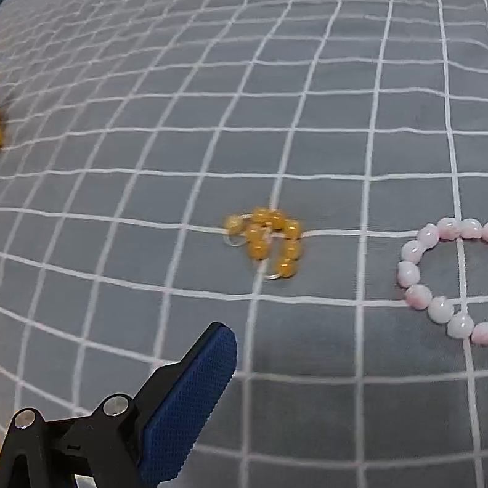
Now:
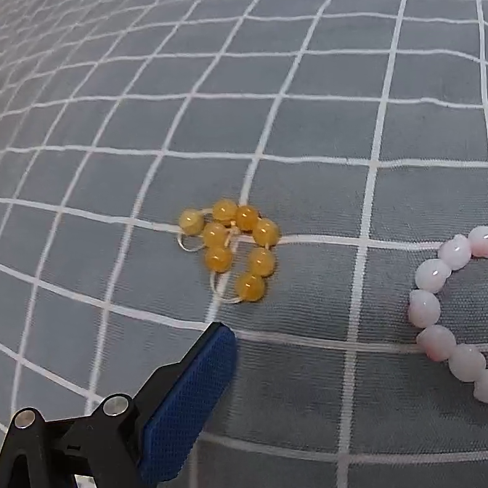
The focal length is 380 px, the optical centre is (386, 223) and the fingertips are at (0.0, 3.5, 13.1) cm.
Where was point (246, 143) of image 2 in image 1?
[270, 166]
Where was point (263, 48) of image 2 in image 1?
[273, 89]
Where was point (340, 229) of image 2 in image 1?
[346, 224]
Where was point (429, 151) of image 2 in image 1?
[407, 167]
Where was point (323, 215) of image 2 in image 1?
[334, 216]
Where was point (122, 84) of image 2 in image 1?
[155, 117]
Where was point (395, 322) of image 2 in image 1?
[389, 285]
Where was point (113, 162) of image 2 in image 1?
[159, 182]
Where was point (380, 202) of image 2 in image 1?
[374, 204]
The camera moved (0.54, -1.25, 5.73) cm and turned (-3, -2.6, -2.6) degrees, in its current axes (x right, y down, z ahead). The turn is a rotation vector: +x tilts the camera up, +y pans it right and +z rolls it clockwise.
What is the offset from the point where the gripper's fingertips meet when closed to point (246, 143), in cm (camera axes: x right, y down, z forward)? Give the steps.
Match in image 1: (270, 166)
Lens distortion: large, but it has little effect on this depth
With the camera's turn undone = (270, 166) rotated by (3, 2.6, 2.6) degrees = (291, 142)
Parallax in x = 291 - 246 = 45 px
Pixels from centre = 291 - 386 = -95 px
Depth = (focal length * move right - pixels from centre * move ahead) / parallax = (380 * 0.54 - (-95) * 5.73) / 45 = (205.2 - (-544.35)) / 45 = 749.55 / 45 = 16.7 cm
Right of the camera ≈ -6.6 cm
Down from the camera ≈ -3.7 cm
Offset = (right, down, depth) - fingertips = (-6.6, -3.7, 16.7) - (0.0, 3.5, 13.1) = (-6.6, -7.2, 3.6) cm
Between the fingers? no
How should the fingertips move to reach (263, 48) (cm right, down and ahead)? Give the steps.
Match in image 1: (273, 89)
Lens distortion: too large to triangulate
Depth ≈ 19.0 cm
Right of the camera ≈ -7.0 cm
Down from the camera ≈ -9.9 cm
Offset = (right, down, depth) - fingertips = (-7.0, -9.9, 19.0) - (0.0, 3.5, 13.1) = (-7.0, -13.4, 5.9) cm
Between the fingers? no
